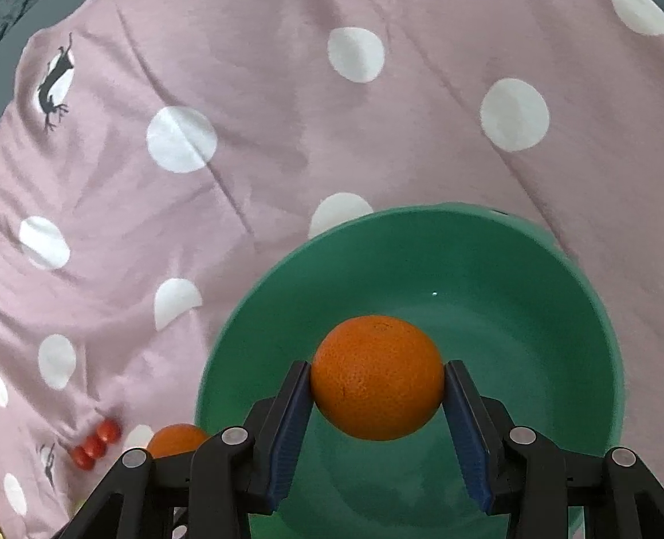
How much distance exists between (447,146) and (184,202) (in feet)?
0.85

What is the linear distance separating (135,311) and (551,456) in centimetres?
41.6

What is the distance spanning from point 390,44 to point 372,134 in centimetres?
10.1

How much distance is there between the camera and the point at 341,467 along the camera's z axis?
0.20 metres

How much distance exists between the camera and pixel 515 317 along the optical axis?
0.19 meters

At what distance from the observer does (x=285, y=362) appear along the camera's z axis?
0.746ft

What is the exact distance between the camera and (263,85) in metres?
0.30

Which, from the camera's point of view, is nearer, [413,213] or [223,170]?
[413,213]

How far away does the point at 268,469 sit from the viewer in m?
0.07

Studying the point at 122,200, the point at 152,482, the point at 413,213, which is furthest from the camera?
the point at 122,200

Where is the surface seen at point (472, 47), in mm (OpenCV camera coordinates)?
(123, -210, 264)

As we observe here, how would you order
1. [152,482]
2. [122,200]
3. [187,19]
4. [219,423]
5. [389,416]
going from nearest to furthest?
[152,482] < [389,416] < [219,423] < [187,19] < [122,200]

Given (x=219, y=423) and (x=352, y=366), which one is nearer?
(x=352, y=366)

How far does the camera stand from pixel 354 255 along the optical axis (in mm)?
221

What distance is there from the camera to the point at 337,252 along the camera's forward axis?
21.8 centimetres

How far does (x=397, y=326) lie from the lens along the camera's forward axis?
0.11 metres

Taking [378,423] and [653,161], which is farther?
[653,161]

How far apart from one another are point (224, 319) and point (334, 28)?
0.983 feet

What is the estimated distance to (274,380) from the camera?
8.63 inches

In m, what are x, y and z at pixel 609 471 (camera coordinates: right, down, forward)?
(0.060, 0.045, 0.050)

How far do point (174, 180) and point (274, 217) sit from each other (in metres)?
0.11

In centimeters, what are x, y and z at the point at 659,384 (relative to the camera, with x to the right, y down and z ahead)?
(20.9, 7.5, 14.6)
